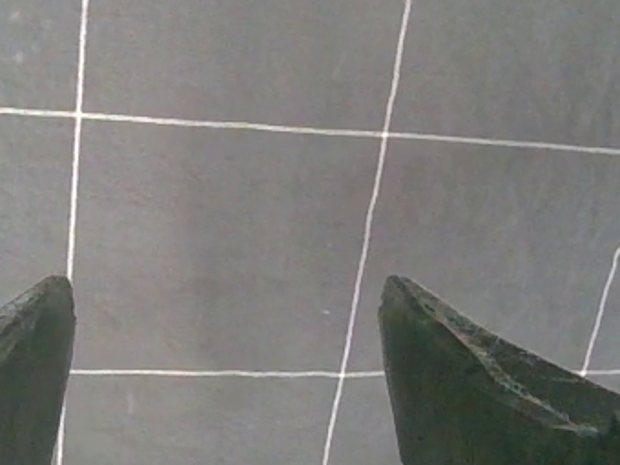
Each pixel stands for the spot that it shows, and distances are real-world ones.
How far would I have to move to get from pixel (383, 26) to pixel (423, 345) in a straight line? 5.1 in
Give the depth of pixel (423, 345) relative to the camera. 4.7 in
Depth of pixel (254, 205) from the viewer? 8.9 in
